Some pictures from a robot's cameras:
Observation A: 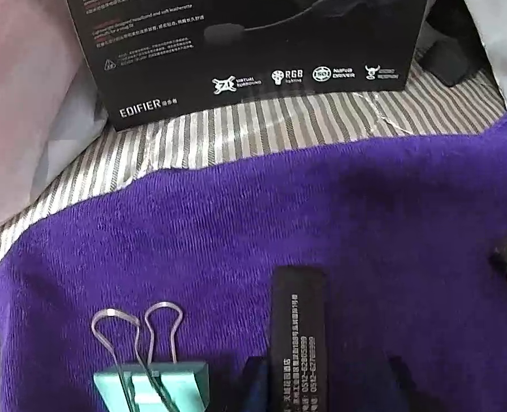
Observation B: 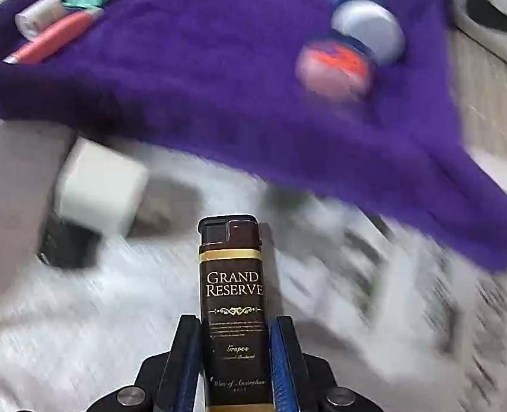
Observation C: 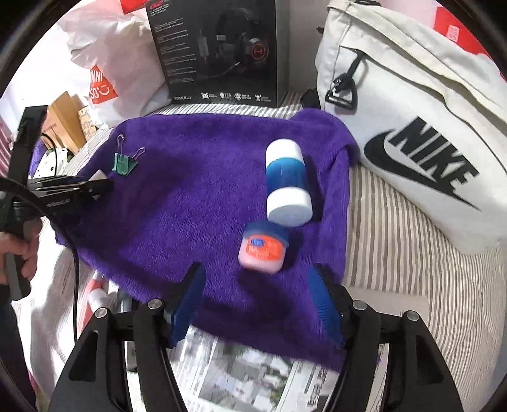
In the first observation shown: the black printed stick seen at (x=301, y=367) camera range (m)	0.108
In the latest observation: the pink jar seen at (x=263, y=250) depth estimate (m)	0.135
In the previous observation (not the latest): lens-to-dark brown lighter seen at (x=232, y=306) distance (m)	0.117
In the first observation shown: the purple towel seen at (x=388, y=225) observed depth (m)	0.149
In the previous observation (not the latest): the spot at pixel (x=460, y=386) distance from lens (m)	0.109
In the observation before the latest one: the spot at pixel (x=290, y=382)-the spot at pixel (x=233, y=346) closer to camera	spot at pixel (x=290, y=382)
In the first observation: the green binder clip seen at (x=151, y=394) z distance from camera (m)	0.103
